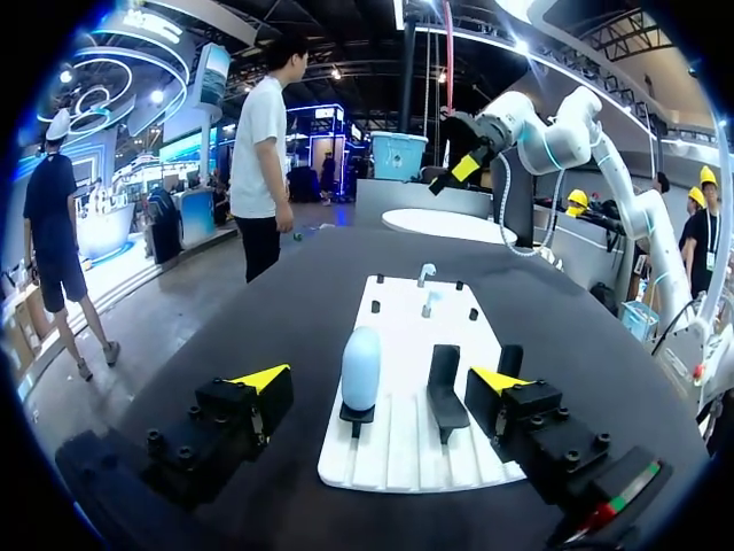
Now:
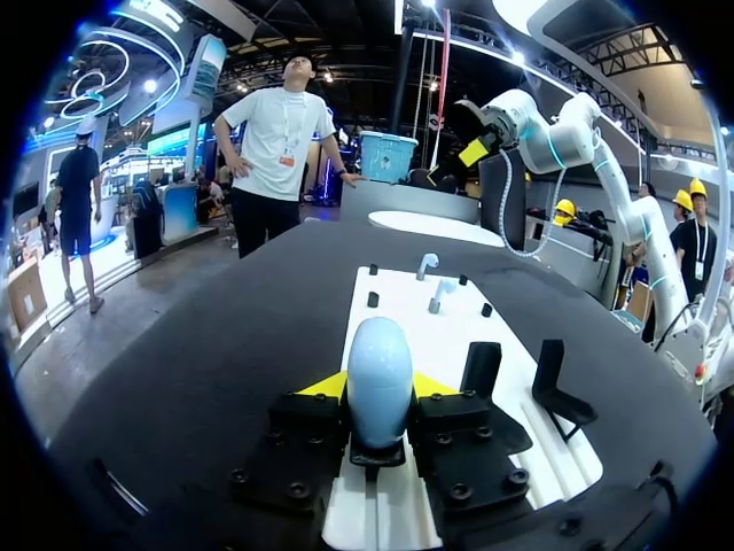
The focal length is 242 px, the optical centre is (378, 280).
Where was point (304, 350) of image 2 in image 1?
[319, 351]
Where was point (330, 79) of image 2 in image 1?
[338, 76]
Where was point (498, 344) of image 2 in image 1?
[457, 347]
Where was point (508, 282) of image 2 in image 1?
[505, 284]
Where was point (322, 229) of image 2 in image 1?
[333, 239]
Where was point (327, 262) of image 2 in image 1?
[339, 271]
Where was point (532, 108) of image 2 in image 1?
[529, 110]
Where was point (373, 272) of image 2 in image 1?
[379, 281]
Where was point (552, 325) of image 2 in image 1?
[537, 325]
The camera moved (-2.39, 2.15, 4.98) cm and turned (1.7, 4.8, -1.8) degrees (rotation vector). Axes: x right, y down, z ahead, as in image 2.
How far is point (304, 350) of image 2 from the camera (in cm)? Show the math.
Same point in image 1: (319, 351)
Lens distortion: small
Without the rotation = (319, 351) rotated by (-1.7, -4.8, 1.8) degrees = (294, 358)
Parallax in x = 294 - 304 = -10 px
Pixels from centre = 294 - 378 = -84 px
Depth = (focal length * move right - pixels from centre * move ahead) / parallax = (242 * (-2.39) - (-84) * 4.98) / (-10) = (-578.38 - (-418.32)) / (-10) = -160.06 / (-10) = 16.0 cm
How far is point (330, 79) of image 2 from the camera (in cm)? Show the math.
Same point in image 1: (338, 76)
Lens distortion: too large to triangulate
Depth ≈ 428.3 cm
